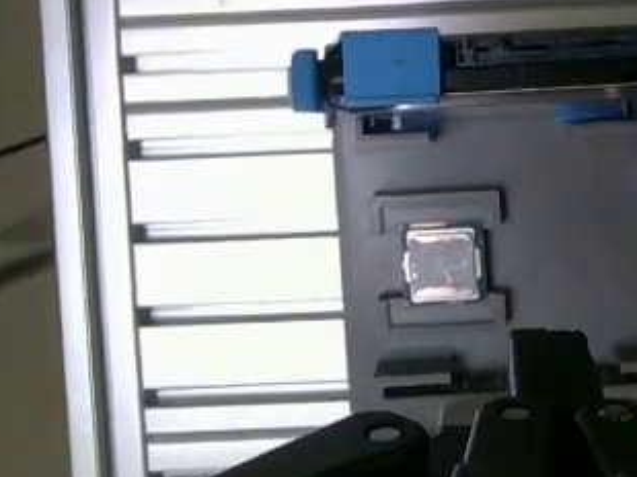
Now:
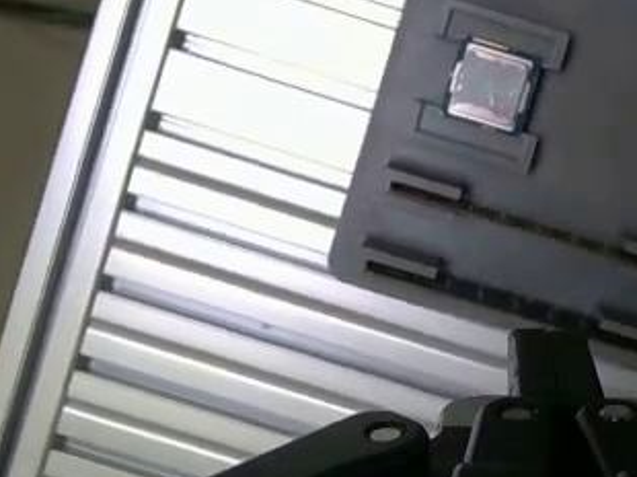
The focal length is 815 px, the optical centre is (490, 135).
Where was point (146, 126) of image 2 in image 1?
[145, 404]
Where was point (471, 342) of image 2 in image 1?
out of view
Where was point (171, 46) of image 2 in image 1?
[139, 324]
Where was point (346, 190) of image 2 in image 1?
[347, 401]
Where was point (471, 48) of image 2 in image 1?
[411, 236]
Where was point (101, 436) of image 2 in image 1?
out of view
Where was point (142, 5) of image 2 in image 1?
[100, 294]
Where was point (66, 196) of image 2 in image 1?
out of view
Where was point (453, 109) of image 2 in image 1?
[416, 298]
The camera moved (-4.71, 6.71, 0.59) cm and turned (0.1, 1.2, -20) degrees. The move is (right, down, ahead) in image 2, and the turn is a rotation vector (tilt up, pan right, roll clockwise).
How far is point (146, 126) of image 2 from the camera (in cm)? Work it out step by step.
In image 1: (145, 404)
Lens distortion: small
Corrected for the turn = (145, 404) rotated by (-0.1, -1.2, 20) degrees = (52, 270)
Disparity in y = 270 − 126 = 144 px
Pixels from centre = 270 − 135 = 135 px
Depth = (focal length × move down − pixels from centre × move ahead) / disparity = (815 × 6.71 − 135 × 0.59) / 144 = (5468.65 − 79.65) / 144 = 5389 / 144 = 37.4 cm
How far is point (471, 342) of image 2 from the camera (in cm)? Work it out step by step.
In image 1: out of view, so can't triangulate
Estimated depth ≈ 38.0 cm
